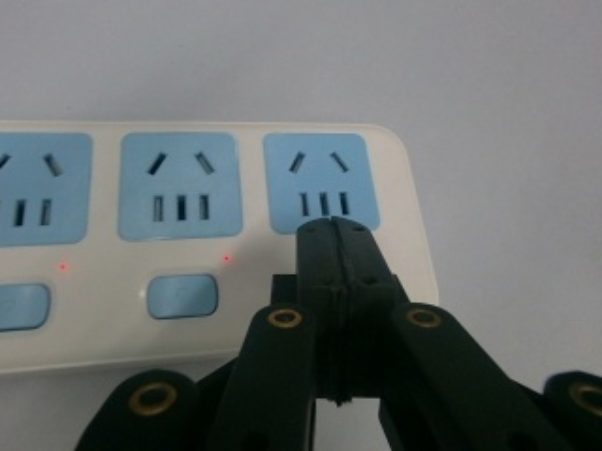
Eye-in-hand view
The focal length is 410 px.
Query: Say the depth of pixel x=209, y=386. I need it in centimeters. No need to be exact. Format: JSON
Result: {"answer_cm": 6}
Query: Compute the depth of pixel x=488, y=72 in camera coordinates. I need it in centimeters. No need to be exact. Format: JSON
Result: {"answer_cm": 20}
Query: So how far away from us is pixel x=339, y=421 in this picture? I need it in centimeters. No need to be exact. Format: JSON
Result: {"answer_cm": 13}
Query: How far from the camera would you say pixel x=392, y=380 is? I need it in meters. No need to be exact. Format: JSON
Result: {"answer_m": 0.07}
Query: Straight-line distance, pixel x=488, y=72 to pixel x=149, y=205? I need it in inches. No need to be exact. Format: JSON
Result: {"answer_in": 7}
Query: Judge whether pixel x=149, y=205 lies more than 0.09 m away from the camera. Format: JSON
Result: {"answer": true}
